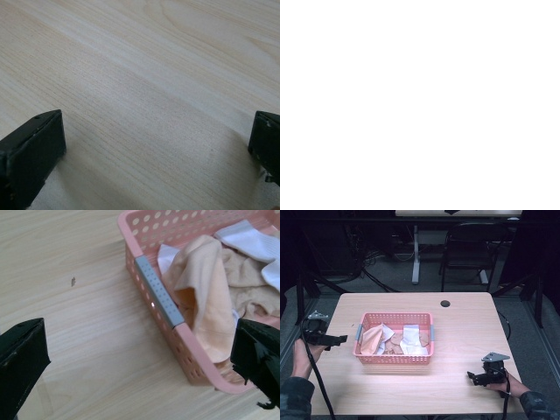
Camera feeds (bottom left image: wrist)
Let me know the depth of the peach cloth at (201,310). The depth is 20.4 cm.
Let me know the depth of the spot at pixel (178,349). The depth is 22.0 cm.
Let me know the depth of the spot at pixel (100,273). The depth is 27.8 cm.
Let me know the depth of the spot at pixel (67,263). The depth is 28.0 cm.
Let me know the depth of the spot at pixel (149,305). The depth is 25.4 cm.
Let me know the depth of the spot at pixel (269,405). The depth is 22.7 cm.
